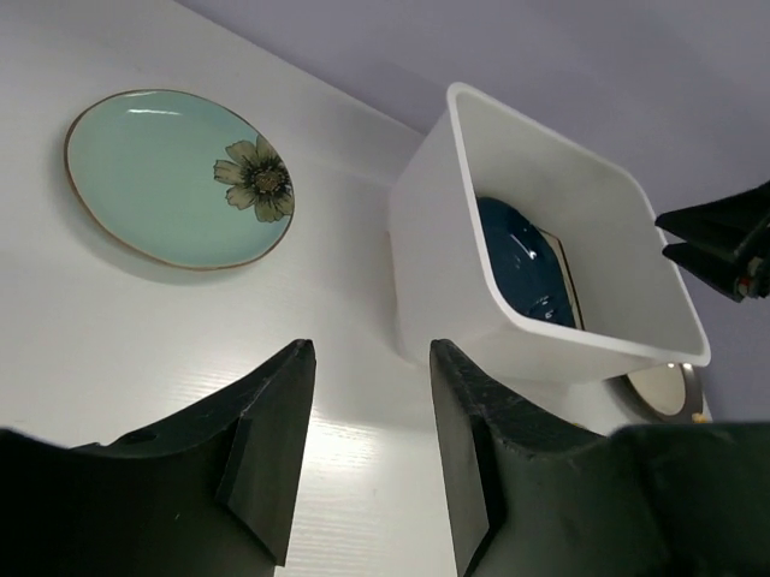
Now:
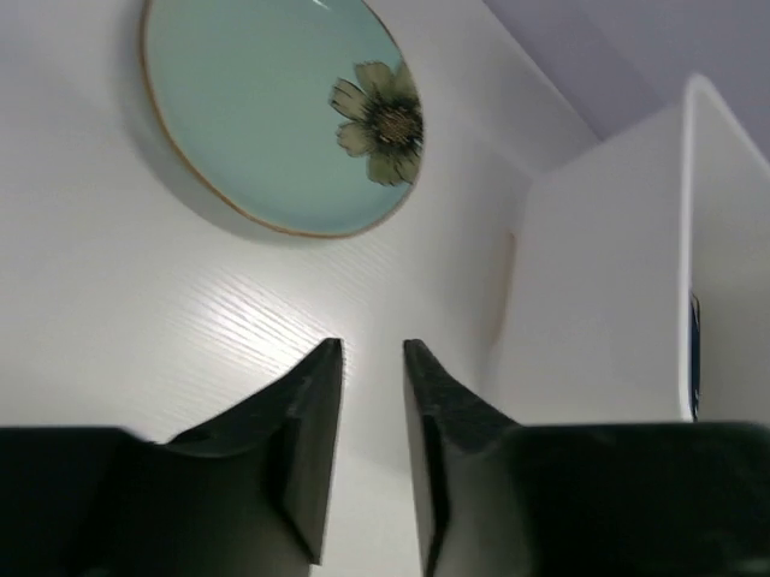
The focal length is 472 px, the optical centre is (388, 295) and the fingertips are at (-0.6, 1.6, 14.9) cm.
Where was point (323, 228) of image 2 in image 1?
[232, 261]
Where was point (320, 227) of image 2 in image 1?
[230, 260]
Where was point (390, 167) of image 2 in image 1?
[272, 209]
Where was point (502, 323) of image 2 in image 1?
[399, 298]
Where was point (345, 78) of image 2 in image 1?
[221, 158]
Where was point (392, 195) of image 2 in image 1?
[279, 226]
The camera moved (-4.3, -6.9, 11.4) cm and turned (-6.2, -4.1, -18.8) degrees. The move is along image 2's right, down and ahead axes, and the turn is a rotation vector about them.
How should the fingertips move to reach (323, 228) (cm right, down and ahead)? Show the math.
In image 1: (232, 261)
Lens distortion: small
Without the rotation = (232, 261) rotated by (6.2, 4.1, 18.8) degrees = (293, 168)
Shift in y = 168 - 228 = -60 px
Pixels from centre = 168 - 295 = -127 px
Depth = (focal length × move down - pixels from centre × move ahead) / shift = (472 × (-6.9) - (-127) × 11.4) / (-60) = (-3256.8 - (-1447.8)) / (-60) = -1809 / (-60) = 30.1 cm
Right of the camera = (x - centre x) × depth / focal length = (323 - 388) × 30.1 / 472 = -4.1 cm
Down from the camera = (y - centre y) × depth / focal length = (228 - 295) × 30.1 / 472 = -4.3 cm
Offset = (right, down, depth) - fingertips = (-4.1, -4.3, 30.1) - (-0.6, 1.6, 14.9) = (-3.5, -5.9, 15.2) cm
Between the fingers? no
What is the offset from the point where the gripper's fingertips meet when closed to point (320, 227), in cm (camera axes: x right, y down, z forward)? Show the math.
In image 1: (230, 260)
Lens distortion: small
Without the rotation = (230, 260) rotated by (6.2, 4.1, 18.8) degrees = (291, 166)
Shift in y = 166 - 227 = -61 px
Pixels from centre = 166 - 295 = -129 px
Depth = (focal length × move down - pixels from centre × move ahead) / shift = (472 × (-6.9) - (-129) × 11.4) / (-61) = (-3256.8 - (-1470.6)) / (-61) = -1786.2 / (-61) = 29.3 cm
Right of the camera = (x - centre x) × depth / focal length = (320 - 388) × 29.3 / 472 = -4.2 cm
Down from the camera = (y - centre y) × depth / focal length = (227 - 295) × 29.3 / 472 = -4.2 cm
Offset = (right, down, depth) - fingertips = (-4.2, -4.2, 29.3) - (-0.6, 1.6, 14.9) = (-3.6, -5.8, 14.4) cm
Between the fingers? no
